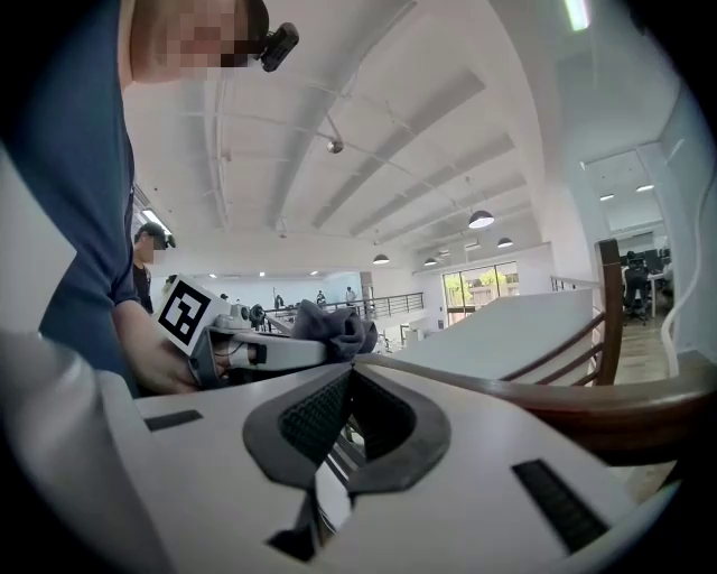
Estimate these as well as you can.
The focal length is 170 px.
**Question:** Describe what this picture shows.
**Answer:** A fisheye view past a gripper's dark jaws shows a person in a blue shirt holding a device with a black-and-white square marker beside a wooden handrail, inside a bright, high-ceilinged building with other people in the background.

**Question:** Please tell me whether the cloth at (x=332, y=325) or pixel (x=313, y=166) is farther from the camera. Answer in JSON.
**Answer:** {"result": "pixel (x=313, y=166)"}

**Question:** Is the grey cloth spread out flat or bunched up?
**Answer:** Bunched up

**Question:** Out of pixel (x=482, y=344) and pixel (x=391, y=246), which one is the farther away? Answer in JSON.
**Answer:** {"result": "pixel (x=391, y=246)"}

